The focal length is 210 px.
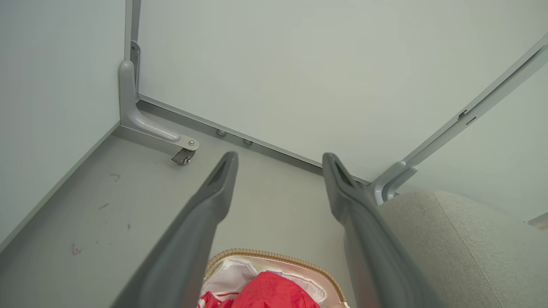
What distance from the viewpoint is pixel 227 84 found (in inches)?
24.15

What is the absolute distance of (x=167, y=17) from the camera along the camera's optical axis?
1.632ft

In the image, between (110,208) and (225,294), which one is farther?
(110,208)

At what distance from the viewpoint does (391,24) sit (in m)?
0.497

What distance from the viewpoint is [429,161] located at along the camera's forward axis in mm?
802

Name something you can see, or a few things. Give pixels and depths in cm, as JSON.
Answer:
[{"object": "clothing", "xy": [270, 291], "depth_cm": 35.1}]

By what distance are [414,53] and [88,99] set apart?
76.3cm

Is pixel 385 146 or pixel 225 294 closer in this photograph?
pixel 225 294

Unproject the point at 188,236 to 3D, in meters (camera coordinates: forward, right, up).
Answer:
(0.064, -0.026, -0.028)

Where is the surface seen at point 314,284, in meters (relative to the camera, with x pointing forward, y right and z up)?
(0.445, 0.087, -0.303)

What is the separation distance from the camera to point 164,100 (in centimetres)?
65.1

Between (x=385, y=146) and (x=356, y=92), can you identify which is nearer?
(x=356, y=92)

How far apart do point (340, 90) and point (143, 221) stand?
628 mm

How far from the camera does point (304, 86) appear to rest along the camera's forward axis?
0.613 meters

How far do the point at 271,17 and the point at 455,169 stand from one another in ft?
2.977

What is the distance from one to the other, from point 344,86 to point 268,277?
52.6 cm

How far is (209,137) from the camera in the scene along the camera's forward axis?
2.497ft

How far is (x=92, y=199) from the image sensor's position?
465mm
